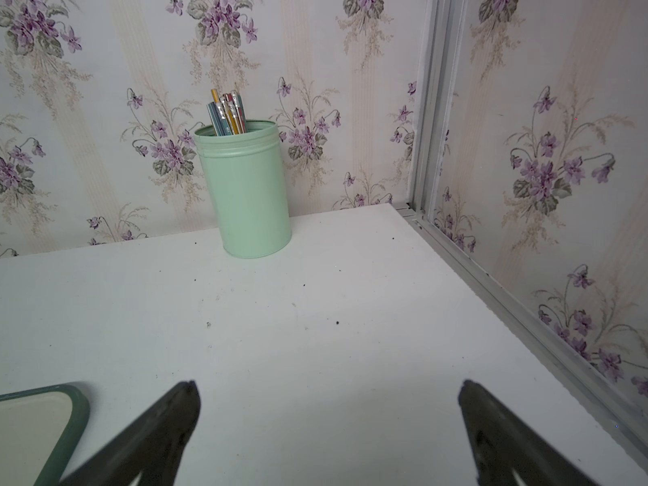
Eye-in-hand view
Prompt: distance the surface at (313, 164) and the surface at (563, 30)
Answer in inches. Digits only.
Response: 13.3

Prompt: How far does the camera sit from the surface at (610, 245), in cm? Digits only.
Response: 26.5

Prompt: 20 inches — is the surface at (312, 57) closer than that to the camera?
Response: yes

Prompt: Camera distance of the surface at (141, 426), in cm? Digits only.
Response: 7.1

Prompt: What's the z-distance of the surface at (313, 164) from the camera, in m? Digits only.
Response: 0.484

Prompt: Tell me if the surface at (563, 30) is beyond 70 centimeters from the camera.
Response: no

